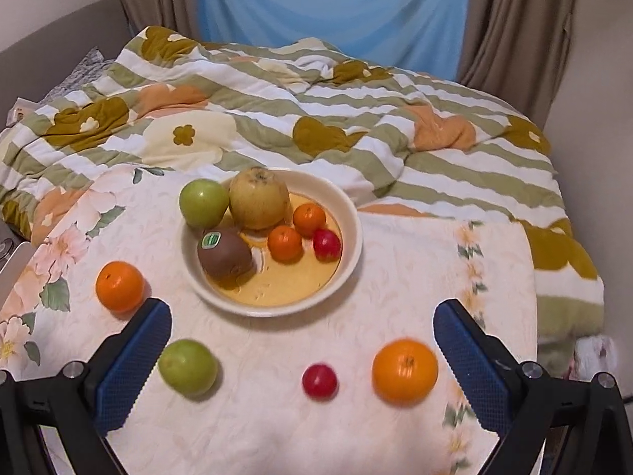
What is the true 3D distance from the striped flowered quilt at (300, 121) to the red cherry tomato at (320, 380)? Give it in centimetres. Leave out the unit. 66
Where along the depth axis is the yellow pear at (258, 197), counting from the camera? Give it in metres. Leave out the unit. 0.33
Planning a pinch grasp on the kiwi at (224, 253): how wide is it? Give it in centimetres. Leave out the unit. 5
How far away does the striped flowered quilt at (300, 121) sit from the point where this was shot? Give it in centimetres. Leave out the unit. 78
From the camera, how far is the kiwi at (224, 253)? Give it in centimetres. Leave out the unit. 30
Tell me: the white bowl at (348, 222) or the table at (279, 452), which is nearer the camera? table
